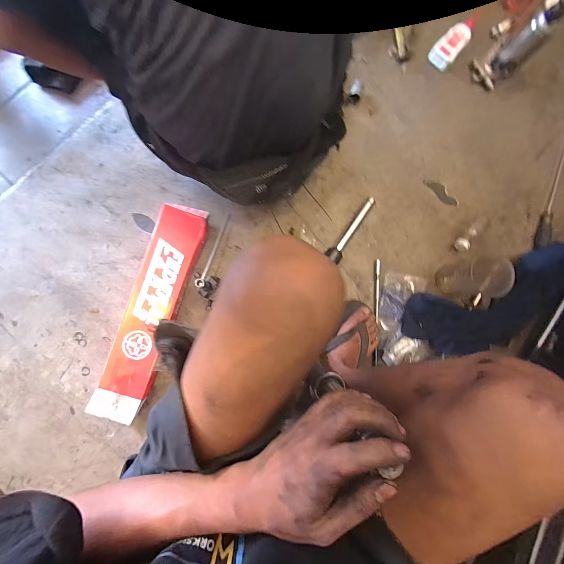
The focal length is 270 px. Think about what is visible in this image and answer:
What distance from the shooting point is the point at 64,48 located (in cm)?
39.7

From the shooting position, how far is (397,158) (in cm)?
72.0

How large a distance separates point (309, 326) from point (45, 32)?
0.537 m

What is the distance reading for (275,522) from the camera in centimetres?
20.6

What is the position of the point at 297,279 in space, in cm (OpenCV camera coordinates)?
(1.2, -0.2, 21.3)

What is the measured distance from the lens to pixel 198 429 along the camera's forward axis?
252 millimetres

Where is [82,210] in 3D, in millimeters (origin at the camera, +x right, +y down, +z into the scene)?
(-472, -170, 652)

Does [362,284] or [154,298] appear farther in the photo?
[362,284]

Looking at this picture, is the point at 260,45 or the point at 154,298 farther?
the point at 154,298

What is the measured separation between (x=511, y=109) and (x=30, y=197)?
1.280m

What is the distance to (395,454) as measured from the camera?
0.168 m

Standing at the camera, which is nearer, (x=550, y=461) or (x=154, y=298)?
(x=550, y=461)

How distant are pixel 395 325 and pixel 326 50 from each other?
1.831ft

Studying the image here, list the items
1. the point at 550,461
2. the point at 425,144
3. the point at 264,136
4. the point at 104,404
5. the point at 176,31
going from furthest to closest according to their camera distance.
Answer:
the point at 425,144
the point at 104,404
the point at 264,136
the point at 176,31
the point at 550,461

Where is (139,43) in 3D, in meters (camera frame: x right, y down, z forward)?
(-0.159, -0.267, 0.306)

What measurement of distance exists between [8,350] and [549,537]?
4.334 feet

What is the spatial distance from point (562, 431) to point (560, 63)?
1.145m

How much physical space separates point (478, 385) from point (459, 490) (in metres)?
0.081

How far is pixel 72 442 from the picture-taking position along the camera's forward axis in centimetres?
62.1

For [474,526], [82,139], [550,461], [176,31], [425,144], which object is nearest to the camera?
[550,461]

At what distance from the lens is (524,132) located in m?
0.776

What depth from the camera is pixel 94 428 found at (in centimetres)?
63.4

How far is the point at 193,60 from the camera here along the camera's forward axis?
0.315m
